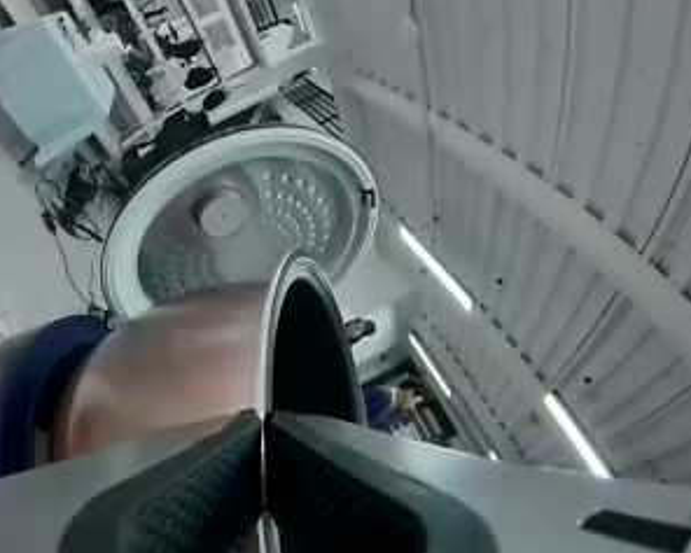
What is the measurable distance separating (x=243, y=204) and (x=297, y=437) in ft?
0.709

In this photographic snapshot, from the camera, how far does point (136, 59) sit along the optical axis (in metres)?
2.571

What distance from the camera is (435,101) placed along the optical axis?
9.377ft

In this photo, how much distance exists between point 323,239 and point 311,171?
0.093 m

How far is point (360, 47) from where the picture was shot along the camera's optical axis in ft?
10.647

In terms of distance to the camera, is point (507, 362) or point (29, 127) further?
point (507, 362)

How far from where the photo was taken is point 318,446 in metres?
0.089

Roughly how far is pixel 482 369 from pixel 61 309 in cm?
462.8

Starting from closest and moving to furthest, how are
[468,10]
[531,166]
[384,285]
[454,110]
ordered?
[468,10] → [531,166] → [454,110] → [384,285]

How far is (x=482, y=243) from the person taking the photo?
339.9 centimetres

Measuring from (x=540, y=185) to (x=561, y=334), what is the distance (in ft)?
4.502

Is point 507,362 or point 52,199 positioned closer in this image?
point 52,199

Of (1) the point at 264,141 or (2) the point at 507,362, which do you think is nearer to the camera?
(1) the point at 264,141

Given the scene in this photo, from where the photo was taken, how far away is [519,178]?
2337 millimetres

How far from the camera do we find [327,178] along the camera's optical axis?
0.303 meters

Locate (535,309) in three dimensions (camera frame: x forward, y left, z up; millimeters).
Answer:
(3111, -1689, -302)

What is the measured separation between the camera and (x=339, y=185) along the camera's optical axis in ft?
1.037

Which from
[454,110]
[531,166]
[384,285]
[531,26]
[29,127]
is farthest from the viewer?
[384,285]

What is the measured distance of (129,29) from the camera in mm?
2335

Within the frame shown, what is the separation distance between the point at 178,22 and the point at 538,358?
181.15 inches

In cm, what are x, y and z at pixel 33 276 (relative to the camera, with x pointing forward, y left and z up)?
(131.1, 150.8, -3.3)

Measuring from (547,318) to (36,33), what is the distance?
158.79 inches

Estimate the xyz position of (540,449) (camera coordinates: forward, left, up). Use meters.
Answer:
(4.018, -2.393, -2.058)
